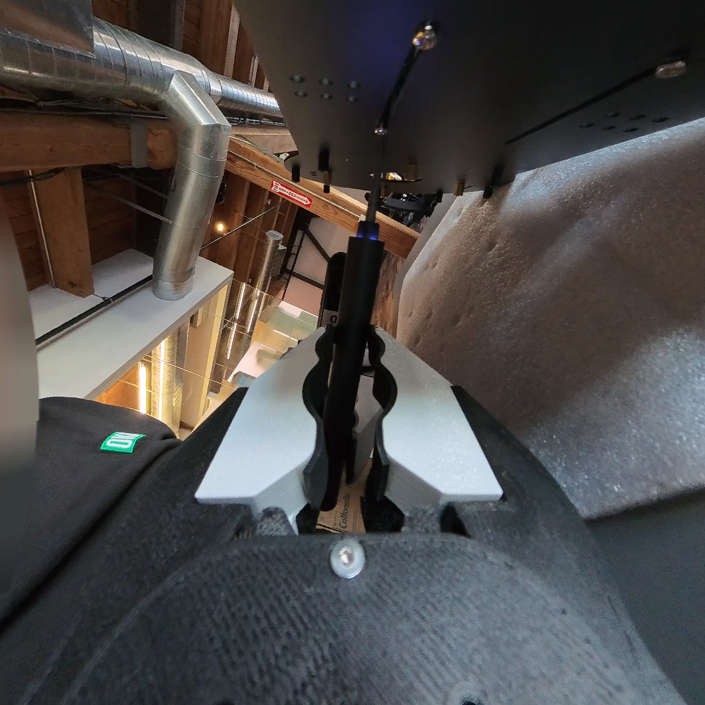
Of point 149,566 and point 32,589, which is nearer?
point 149,566

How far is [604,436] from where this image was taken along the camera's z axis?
81mm

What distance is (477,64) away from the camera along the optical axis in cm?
7.3

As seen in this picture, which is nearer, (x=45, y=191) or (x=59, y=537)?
(x=59, y=537)

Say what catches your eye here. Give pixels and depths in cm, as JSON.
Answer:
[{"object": "dark metal panel", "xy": [496, 76], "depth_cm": 7.7}, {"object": "black powered screwdriver", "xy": [358, 290], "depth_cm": 13.5}, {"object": "silver duct", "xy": [183, 191], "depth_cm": 254.6}]

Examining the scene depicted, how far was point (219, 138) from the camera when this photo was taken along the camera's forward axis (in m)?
2.401

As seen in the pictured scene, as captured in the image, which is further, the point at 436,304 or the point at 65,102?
the point at 65,102

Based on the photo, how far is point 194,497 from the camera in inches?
2.50

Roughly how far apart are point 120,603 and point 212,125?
307.9 cm

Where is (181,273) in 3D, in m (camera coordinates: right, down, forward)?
(-1.772, -0.822, 3.074)

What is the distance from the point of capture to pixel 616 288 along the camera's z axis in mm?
95

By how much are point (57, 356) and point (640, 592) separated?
3.192 metres

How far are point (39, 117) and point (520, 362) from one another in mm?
2708

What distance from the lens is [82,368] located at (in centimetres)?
228.2

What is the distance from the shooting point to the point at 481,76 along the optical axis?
3.05 inches

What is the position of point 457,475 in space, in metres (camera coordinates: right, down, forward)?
(0.024, 0.028, 0.068)

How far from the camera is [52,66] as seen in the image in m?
1.435

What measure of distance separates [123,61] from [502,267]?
2774 millimetres
